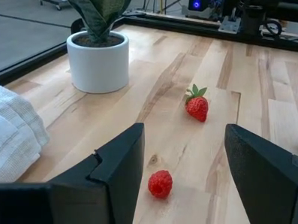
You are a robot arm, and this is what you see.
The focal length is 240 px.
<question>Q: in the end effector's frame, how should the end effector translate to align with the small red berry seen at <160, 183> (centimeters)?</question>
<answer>1.5 to the left, 12.2 down</answer>
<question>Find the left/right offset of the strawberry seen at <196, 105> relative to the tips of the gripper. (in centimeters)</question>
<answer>3.9 to the right</answer>
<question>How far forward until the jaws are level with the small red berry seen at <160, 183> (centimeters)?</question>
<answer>10.8</answer>
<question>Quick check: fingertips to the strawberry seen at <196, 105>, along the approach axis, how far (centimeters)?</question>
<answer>25.0</answer>
